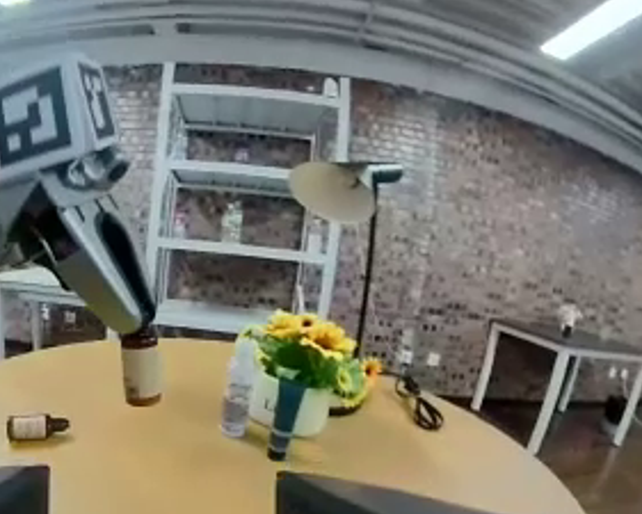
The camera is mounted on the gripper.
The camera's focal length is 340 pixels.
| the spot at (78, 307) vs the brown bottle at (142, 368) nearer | The brown bottle at (142, 368). |
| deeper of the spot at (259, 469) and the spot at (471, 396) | The spot at (471, 396). |
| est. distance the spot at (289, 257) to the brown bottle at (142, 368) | 165.1cm. |
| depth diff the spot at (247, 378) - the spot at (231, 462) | 6.8cm. |
